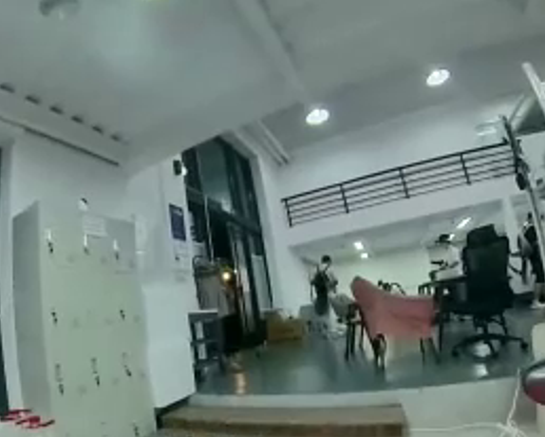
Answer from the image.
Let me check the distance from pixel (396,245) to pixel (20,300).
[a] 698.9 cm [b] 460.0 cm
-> [a] 698.9 cm
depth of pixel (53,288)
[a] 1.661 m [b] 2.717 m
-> [a] 1.661 m
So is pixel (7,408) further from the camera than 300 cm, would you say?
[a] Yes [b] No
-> [b] No
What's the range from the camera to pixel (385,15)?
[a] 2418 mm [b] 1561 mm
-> [a] 2418 mm
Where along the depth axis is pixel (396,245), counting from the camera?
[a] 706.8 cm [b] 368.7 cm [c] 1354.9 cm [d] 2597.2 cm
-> [a] 706.8 cm
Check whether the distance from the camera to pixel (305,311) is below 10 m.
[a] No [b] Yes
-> [b] Yes
